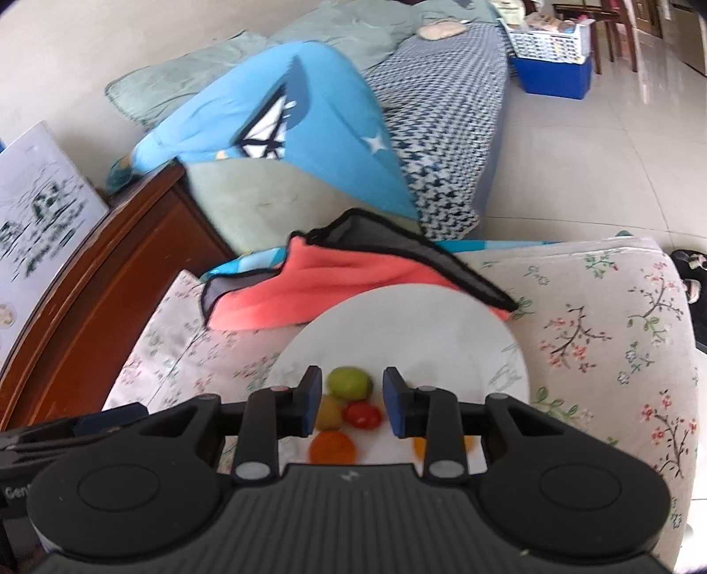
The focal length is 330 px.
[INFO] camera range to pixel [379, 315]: 28cm
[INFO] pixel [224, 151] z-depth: 35cm
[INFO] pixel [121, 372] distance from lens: 35cm
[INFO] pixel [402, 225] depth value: 36cm
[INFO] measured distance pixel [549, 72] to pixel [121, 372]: 178cm
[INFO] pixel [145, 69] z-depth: 56cm
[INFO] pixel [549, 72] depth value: 102cm
